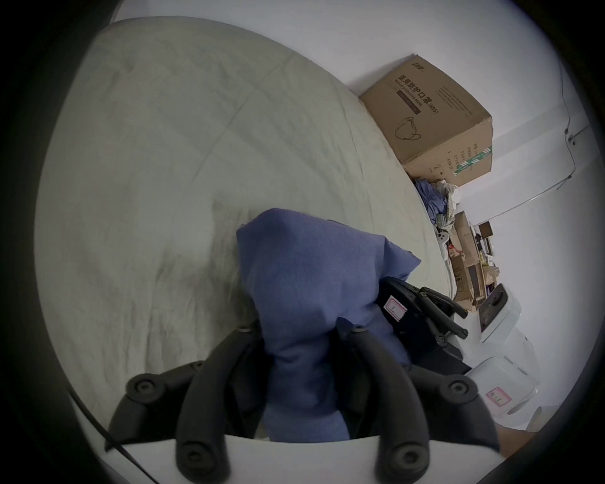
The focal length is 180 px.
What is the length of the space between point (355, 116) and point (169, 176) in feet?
1.862

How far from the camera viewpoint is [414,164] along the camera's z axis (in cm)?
63.3

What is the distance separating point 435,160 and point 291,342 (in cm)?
88.0

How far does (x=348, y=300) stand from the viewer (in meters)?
0.117

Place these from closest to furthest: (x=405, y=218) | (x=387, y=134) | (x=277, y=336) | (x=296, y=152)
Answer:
(x=277, y=336), (x=296, y=152), (x=405, y=218), (x=387, y=134)

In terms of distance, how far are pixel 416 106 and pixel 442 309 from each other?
0.906 m

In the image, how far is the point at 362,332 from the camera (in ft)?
0.263

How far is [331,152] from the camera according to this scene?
24.9 cm

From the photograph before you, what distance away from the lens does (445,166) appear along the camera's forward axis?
2.036 ft

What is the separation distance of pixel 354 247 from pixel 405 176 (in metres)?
0.627

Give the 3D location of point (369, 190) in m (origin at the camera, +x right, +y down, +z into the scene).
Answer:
(0.114, -0.091, 0.288)

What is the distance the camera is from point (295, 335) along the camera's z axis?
8.5cm

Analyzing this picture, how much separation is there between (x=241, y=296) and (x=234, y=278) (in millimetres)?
12

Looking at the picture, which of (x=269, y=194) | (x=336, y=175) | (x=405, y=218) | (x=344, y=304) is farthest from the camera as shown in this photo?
(x=405, y=218)

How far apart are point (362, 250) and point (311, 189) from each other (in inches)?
3.68

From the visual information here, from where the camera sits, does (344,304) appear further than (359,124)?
No

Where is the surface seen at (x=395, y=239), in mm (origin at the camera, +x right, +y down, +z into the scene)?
(166, -7, 296)

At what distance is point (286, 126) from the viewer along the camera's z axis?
0.202 meters

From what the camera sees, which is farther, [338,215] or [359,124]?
[359,124]

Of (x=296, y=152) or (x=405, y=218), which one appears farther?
(x=405, y=218)

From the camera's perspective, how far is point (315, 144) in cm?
23.0

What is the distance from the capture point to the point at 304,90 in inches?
11.73

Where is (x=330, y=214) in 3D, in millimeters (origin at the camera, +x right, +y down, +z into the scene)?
(30, -31, 194)
